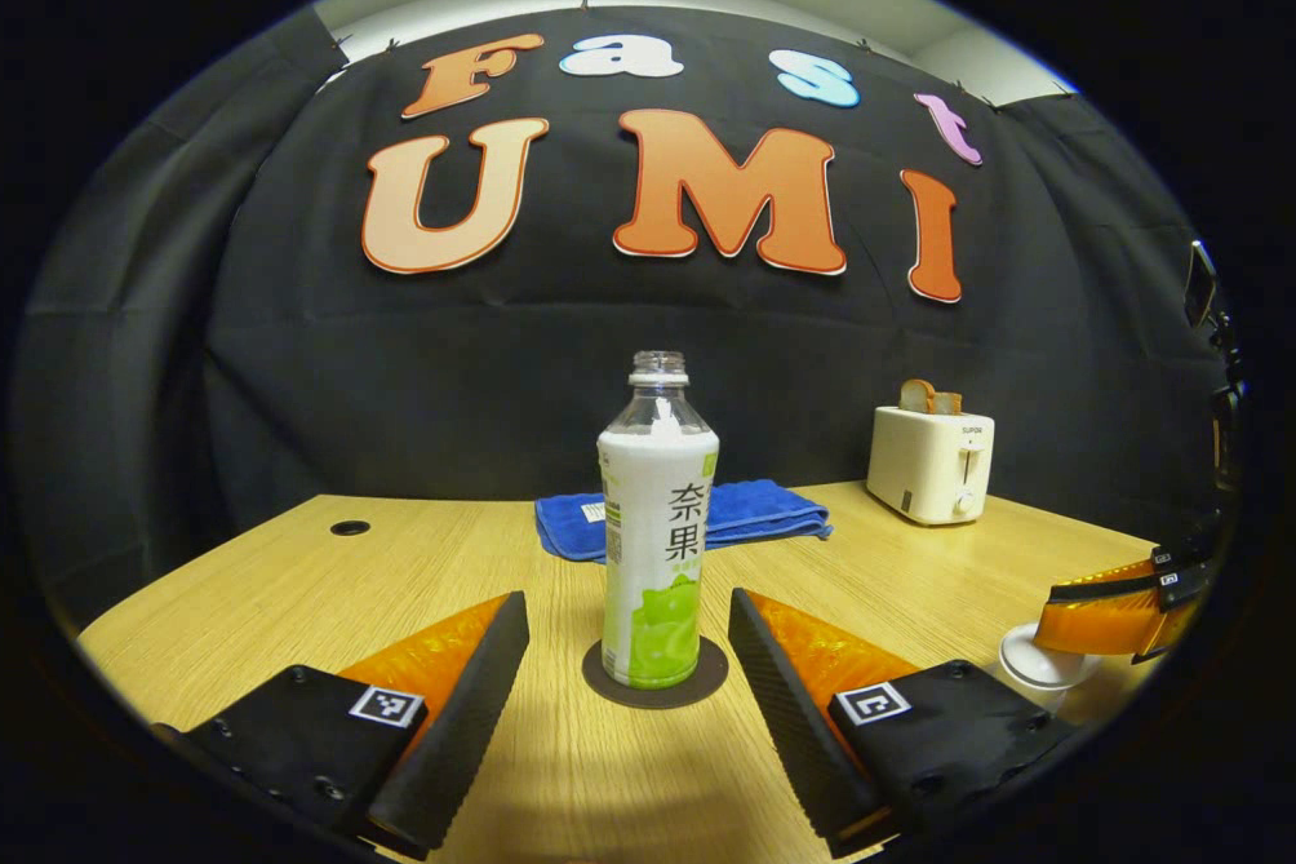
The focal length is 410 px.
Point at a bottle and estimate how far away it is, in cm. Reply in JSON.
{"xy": [660, 444], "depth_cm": 18.2}
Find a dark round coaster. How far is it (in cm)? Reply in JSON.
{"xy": [701, 683], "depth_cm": 20.3}
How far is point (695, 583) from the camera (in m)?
0.20
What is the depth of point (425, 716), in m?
0.06
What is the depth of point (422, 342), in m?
0.55
